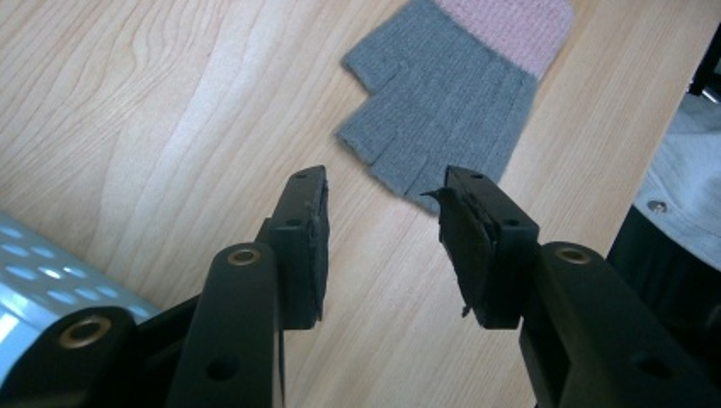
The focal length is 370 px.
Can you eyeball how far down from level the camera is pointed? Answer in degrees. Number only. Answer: 77
